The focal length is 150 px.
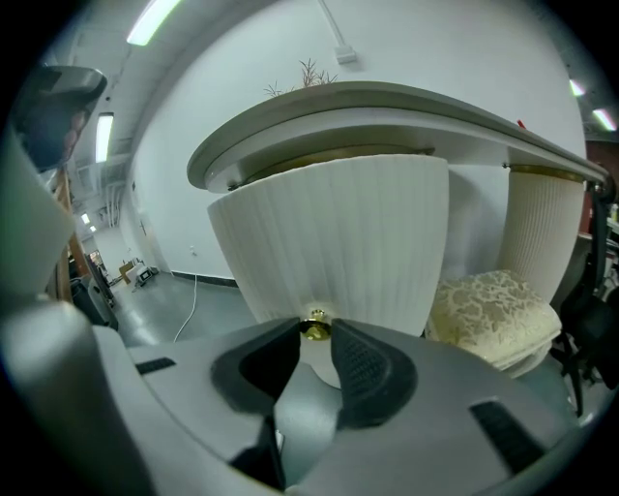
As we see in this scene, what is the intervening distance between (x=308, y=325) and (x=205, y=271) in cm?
179.2

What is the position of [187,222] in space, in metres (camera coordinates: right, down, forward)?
(-1.282, -0.252, 1.194)

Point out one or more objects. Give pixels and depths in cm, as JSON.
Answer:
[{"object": "small gold knob", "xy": [316, 326], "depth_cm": 10.3}]

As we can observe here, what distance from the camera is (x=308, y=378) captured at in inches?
20.70

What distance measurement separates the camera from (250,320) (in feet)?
3.04

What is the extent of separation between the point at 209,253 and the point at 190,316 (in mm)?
609

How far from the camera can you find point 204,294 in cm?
125.8

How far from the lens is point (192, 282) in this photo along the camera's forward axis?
1.50m

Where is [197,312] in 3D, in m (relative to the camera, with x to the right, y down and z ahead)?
(-1.021, 0.573, 1.021)

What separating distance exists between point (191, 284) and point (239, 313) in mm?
1062

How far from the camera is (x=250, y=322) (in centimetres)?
91.0

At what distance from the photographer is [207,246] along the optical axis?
121.6cm

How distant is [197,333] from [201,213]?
0.97 m

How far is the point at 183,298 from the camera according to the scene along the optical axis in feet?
3.98

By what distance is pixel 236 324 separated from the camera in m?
0.90
